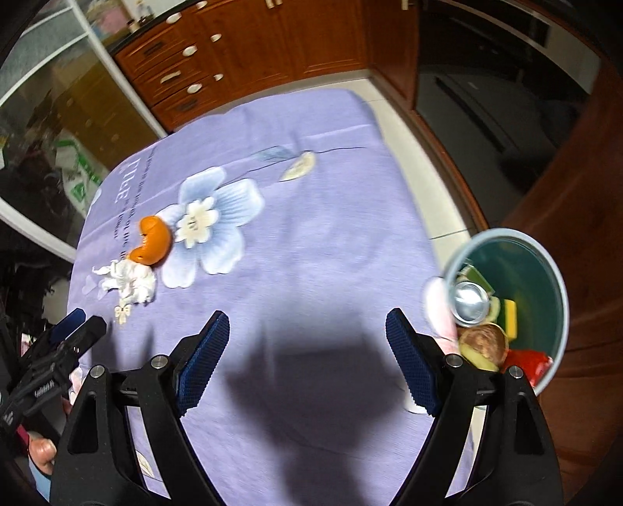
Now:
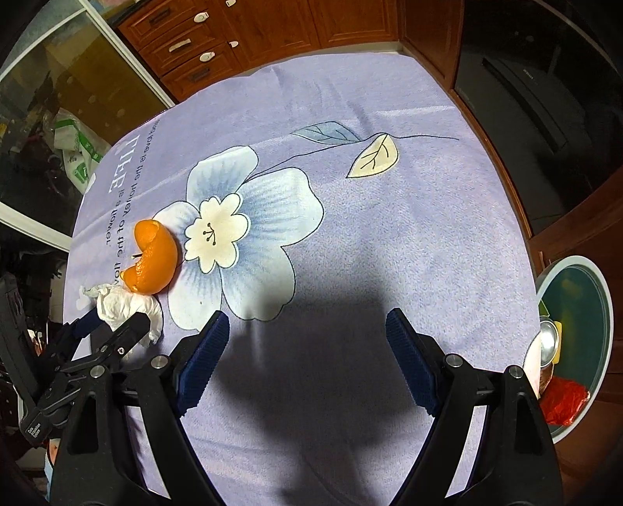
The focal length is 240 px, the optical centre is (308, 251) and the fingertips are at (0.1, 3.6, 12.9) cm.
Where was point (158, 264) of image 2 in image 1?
[157, 241]
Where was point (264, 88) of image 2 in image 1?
[234, 123]
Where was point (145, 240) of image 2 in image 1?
[147, 228]
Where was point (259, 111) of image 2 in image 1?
[229, 141]
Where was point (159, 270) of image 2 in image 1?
[157, 247]
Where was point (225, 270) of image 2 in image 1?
[201, 245]
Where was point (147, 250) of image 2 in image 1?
[149, 234]
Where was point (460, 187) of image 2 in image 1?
[359, 179]
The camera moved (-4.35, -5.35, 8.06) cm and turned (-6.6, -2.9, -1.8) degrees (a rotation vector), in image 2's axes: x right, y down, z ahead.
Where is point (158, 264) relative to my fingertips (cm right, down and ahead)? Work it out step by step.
Same point in image 1: (157, 241)
Lens distortion: too large to triangulate
Depth ≈ 15.8 cm
Right of the camera ≈ -11.5 cm
Down from the camera ≈ 1.0 cm
Offset = (right, down, depth) - fingertips = (-11.5, 1.0, 15.8) - (0.1, 3.6, 12.9) = (-11.6, -2.6, 2.9) cm
Would the fingertips close on that exact spot? no
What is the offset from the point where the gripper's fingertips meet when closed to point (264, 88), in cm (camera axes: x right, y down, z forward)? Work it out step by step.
Same point in image 1: (234, 123)
Lens distortion: too large to triangulate
Depth ≈ 22.8 cm
Right of the camera ≈ -5.0 cm
Down from the camera ≈ -18.8 cm
Offset = (right, down, depth) - fingertips = (-5.0, -18.8, 22.8) - (0.1, 3.6, 12.9) = (-5.1, -22.4, 9.9) cm
Would the fingertips close on that exact spot? no
